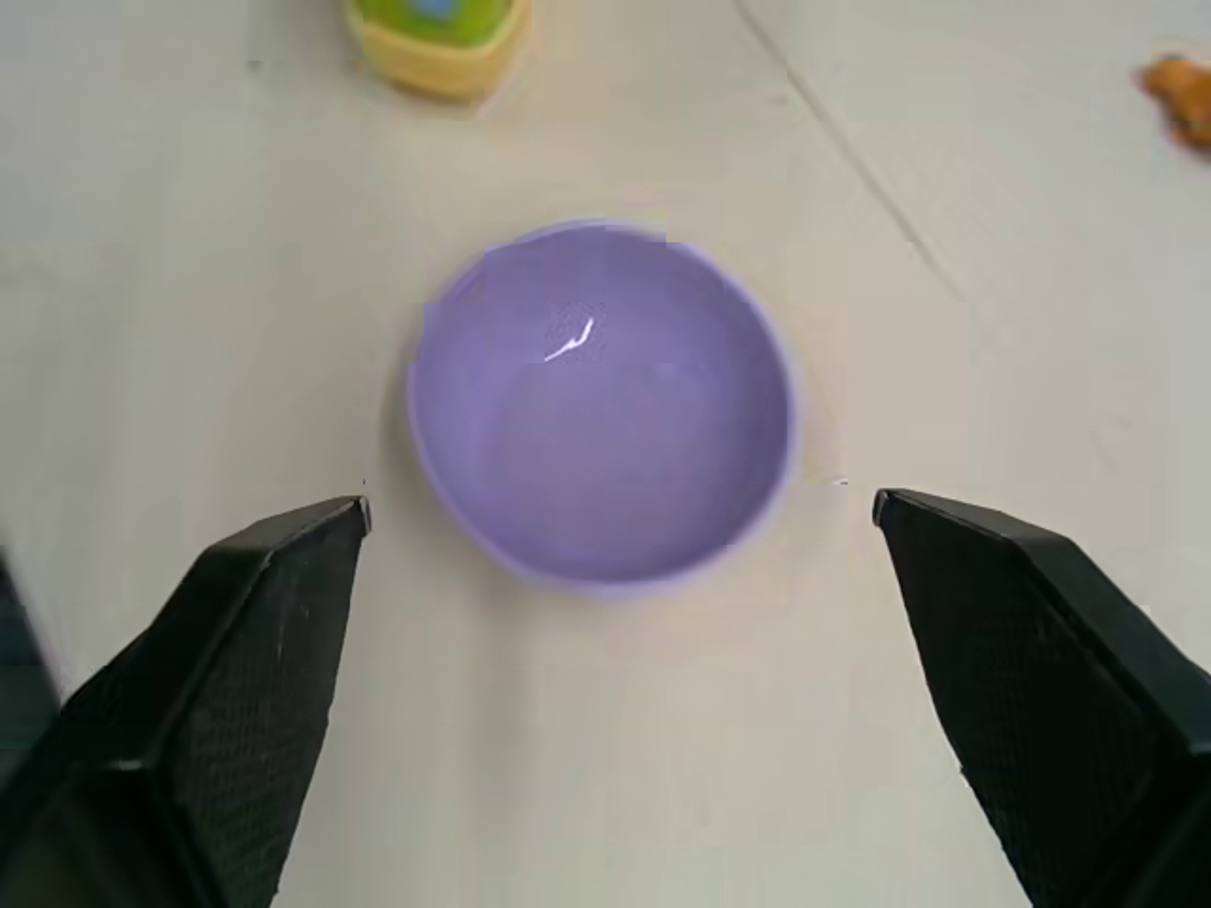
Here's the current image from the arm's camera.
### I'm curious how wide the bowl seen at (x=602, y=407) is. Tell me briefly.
It measures about 12.9 cm.

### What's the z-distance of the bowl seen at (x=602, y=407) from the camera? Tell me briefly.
It's 27.8 cm away.

